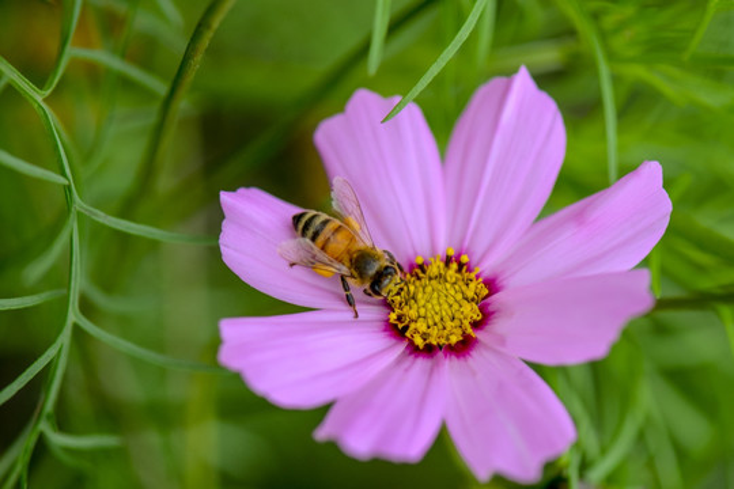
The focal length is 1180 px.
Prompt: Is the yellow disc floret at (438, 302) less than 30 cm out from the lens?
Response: Yes

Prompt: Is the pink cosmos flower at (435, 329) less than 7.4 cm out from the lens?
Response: No

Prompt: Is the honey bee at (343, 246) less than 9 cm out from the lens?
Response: No

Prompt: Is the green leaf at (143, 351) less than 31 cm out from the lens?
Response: Yes

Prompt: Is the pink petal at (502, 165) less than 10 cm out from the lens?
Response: No

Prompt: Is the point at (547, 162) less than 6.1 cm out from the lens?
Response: No

